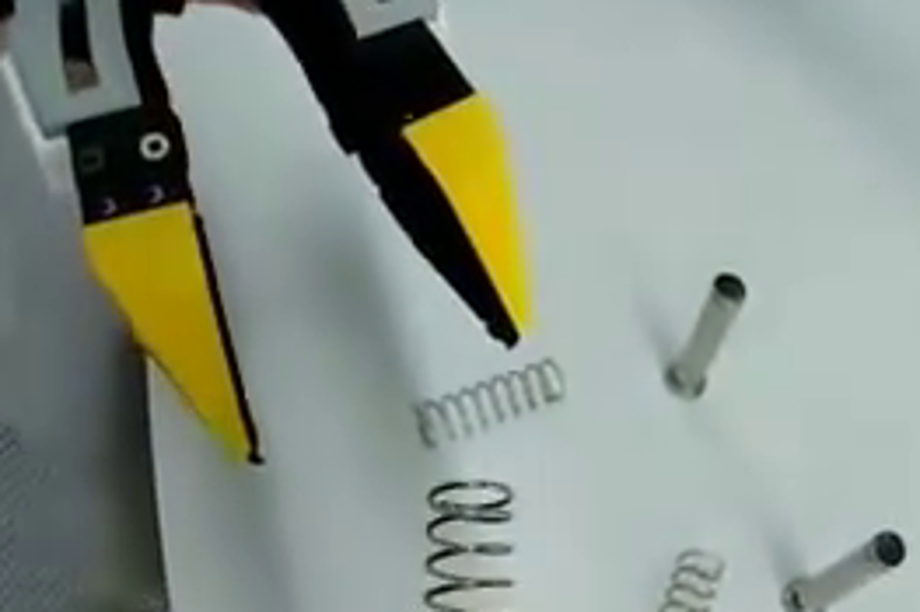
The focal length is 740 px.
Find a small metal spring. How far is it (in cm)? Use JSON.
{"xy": [487, 403], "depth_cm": 26.3}
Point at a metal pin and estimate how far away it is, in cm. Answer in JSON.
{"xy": [813, 596], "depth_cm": 20.4}
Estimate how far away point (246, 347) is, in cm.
27.7
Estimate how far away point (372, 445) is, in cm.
25.4
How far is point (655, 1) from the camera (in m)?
0.423
